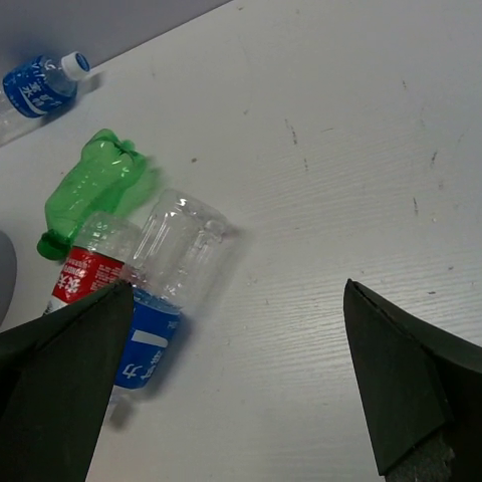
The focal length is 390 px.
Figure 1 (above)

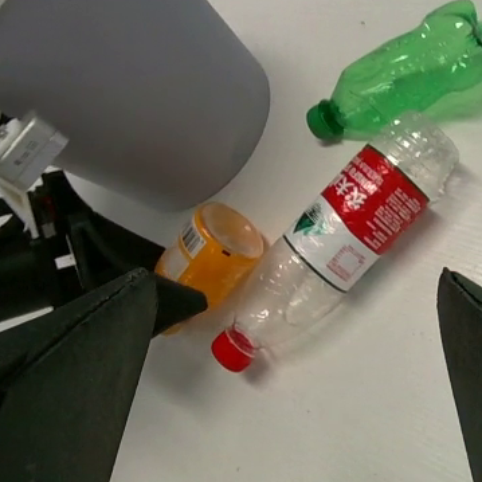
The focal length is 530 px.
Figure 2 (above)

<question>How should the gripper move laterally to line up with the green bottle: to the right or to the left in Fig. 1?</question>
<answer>left</answer>
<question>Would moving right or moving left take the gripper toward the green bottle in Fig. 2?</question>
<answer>right</answer>
